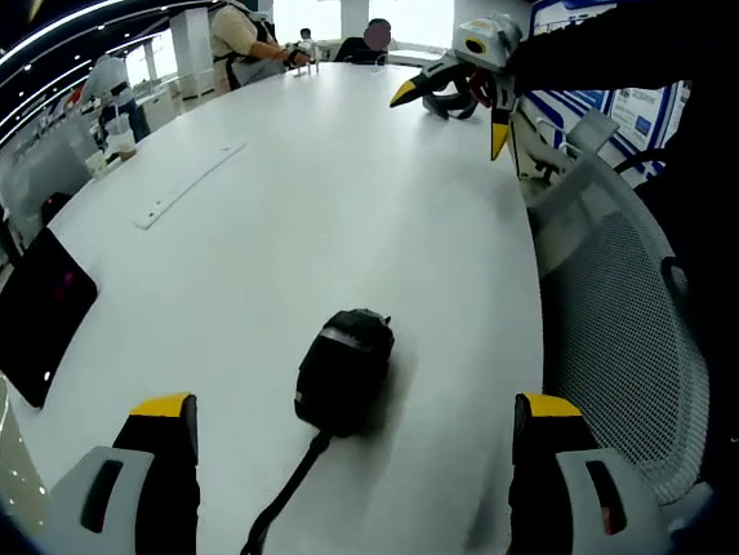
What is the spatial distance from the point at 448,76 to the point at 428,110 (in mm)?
414

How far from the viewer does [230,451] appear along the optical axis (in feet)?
0.560

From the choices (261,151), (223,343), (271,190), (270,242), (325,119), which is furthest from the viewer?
(325,119)

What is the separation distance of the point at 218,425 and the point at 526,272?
37.7 centimetres

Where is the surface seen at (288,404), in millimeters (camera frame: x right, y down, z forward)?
(-67, 106, 204)

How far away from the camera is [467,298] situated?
0.924ft

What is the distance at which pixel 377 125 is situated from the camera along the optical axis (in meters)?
0.582

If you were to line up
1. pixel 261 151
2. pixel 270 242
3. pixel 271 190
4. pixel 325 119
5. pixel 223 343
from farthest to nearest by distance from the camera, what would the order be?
pixel 325 119
pixel 261 151
pixel 271 190
pixel 270 242
pixel 223 343

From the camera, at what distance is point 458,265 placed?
1.022 feet

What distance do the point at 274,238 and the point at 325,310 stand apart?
127 mm

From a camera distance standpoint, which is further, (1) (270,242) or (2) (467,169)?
(2) (467,169)

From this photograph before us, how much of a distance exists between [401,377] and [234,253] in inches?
9.52

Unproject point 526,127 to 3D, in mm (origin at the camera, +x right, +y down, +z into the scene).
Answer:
(2070, -1945, 2734)

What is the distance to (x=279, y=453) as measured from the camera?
17.6 cm

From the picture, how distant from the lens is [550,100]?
230.3cm

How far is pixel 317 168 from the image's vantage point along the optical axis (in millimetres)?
436

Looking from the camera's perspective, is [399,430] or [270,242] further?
[270,242]

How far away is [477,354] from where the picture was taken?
24.1 centimetres

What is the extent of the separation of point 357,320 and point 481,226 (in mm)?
271

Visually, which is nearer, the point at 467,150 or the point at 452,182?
the point at 452,182

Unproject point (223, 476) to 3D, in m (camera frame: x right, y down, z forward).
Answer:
(-0.118, 0.164, 0.155)

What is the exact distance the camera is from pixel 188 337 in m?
0.233

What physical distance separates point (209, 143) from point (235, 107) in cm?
34.9
